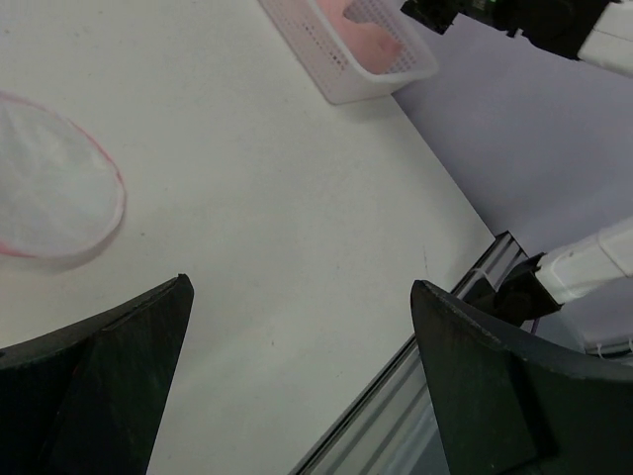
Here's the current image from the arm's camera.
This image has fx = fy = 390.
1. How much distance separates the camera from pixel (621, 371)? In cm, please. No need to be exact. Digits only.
6
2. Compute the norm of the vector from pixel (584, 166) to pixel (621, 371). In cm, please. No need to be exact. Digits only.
76
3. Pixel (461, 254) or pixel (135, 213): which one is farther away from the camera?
pixel (461, 254)
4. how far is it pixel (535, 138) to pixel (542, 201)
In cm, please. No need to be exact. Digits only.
12
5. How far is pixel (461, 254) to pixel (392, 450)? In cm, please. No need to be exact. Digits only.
37
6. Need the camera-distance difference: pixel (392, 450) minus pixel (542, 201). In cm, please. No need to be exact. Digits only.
-30
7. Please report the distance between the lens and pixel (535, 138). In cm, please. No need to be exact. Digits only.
71
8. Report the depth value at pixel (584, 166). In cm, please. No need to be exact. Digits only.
68
